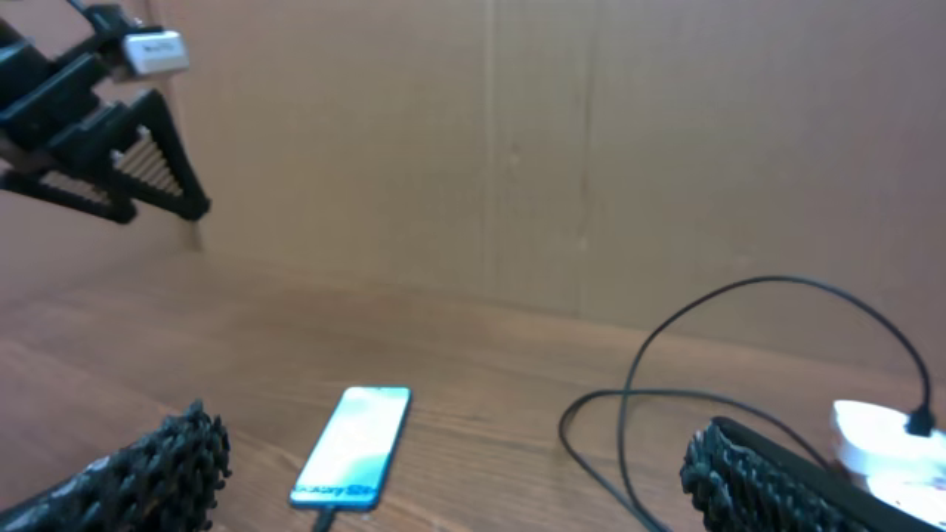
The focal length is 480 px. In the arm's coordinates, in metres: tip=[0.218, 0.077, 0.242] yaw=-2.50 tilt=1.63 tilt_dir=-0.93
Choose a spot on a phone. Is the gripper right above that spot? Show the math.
Phone: at (340, 482)
Spot straight below the gripper: below the picture
Offset right in the picture ≈ -0.119 m
Offset up in the picture ≈ 0.236 m
Picture right, in the arm's axes = (cos(yaw), sin(yaw)) = (cos(-2.50), sin(-2.50)) = (-0.801, -0.598)
Picture up, in the arm's axes = (-sin(yaw), cos(yaw)) = (0.598, -0.801)
Move = offset right * picture right + offset up * picture up = -0.119 * (-0.801, -0.598) + 0.236 * (0.598, -0.801) = (0.236, -0.118) m
New position = tip + move = (0.218, 0.077) + (0.236, -0.118) = (0.454, -0.041) m
Length of the move = sqrt(0.236^2 + (-0.118)^2) = 0.264 m
Lined up (within 0.02 m)? 0.264 >= 0.02, so no
